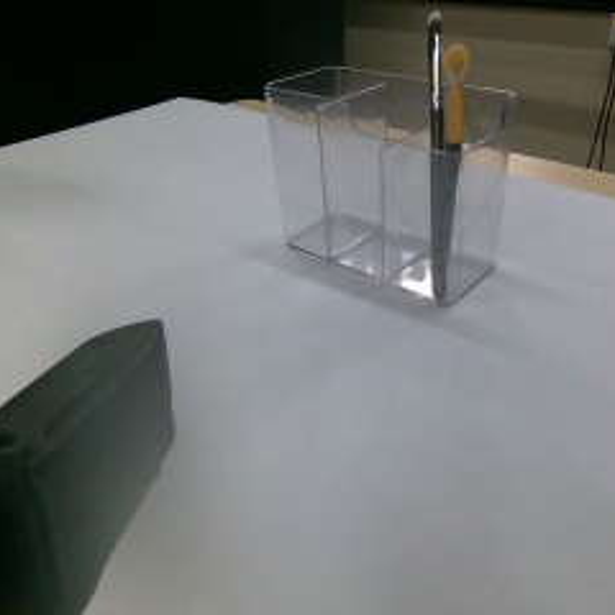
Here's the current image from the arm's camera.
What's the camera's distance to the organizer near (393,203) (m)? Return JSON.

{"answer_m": 0.285}

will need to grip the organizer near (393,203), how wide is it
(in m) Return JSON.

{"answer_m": 0.133}

